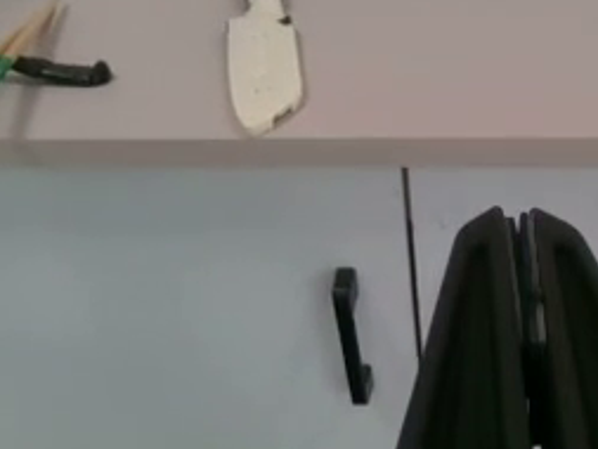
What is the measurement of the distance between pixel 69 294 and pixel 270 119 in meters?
0.206

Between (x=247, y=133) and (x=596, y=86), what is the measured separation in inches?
8.06

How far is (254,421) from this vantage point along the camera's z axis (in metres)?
0.613

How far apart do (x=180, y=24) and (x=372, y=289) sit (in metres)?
0.232

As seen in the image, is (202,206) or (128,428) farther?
(128,428)

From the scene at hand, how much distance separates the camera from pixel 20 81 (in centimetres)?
52.1

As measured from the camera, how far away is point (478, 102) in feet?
1.428

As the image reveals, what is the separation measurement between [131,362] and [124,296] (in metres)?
0.068

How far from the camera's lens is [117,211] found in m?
0.503

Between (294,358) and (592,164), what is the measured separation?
0.850 feet

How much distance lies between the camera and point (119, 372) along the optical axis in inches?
23.66

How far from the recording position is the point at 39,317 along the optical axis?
22.76 inches

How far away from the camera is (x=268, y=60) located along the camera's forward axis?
48.3 centimetres

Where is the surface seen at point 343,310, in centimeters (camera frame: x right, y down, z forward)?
(2.8, 5.5, 49.0)

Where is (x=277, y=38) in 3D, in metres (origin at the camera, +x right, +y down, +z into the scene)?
(-0.012, -0.116, 0.500)

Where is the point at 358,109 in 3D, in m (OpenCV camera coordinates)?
(0.034, -0.066, 0.450)

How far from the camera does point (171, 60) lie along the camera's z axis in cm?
52.5

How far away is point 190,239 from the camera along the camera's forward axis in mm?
507

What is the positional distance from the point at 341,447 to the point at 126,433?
0.172 meters
